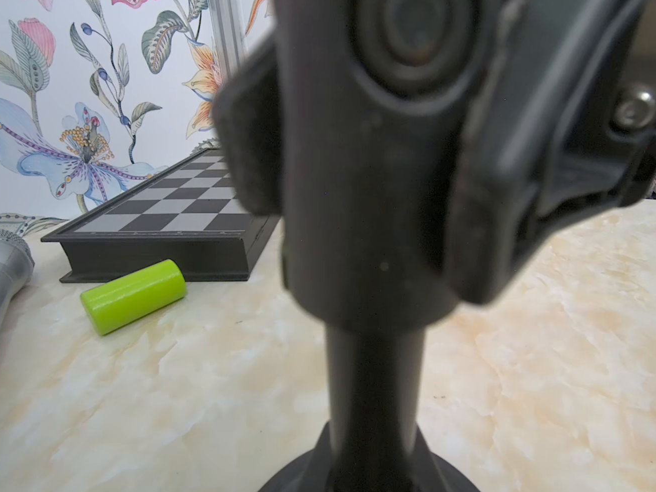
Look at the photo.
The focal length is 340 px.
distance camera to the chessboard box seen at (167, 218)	12.0 in
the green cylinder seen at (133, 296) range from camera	9.1 in
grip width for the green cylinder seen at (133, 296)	1.2 in
